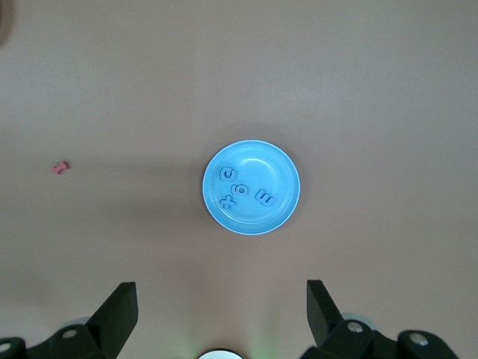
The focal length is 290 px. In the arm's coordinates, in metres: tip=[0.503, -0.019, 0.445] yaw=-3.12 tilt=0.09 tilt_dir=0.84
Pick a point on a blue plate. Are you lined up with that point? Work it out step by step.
Blue plate: pixel (251, 182)
Spot straight below the gripper: (245, 171)
Error right in the image ≈ 0.011 m
Error up in the image ≈ -0.025 m
Image right, in the arm's axes = (cos(yaw), sin(yaw)) = (cos(-3.12), sin(-3.12)) = (-1.000, -0.022)
Image up, in the arm's axes = (-sin(yaw), cos(yaw)) = (0.022, -1.000)
Move = error right × image right + error up × image up = 0.011 × (-1.000, -0.022) + (-0.025) × (0.022, -1.000) = (-0.012, 0.025) m
New position = tip + move = (0.503, -0.019) + (-0.012, 0.025) = (0.491, 0.006) m
Length of the move = √((-0.012)² + 0.025²) = 0.028 m
Lined up (within 0.02 m)? 0.028 ≥ 0.02, so no
